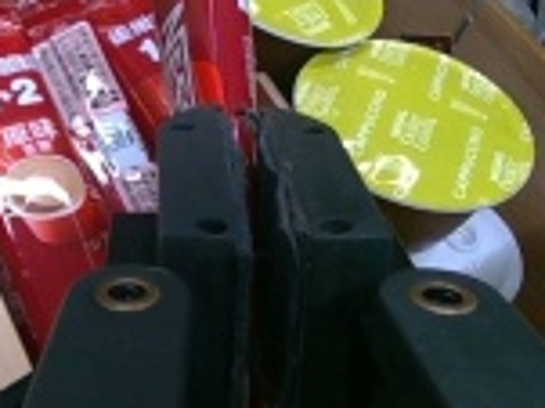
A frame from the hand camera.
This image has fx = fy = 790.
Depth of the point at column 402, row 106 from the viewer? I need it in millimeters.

176 mm

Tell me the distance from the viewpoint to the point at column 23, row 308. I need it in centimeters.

13.5 cm

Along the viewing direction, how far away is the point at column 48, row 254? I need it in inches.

5.4 in

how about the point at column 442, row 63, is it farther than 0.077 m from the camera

Yes

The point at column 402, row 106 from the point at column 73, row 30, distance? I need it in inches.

2.9 in

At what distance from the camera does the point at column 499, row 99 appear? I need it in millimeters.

187 mm

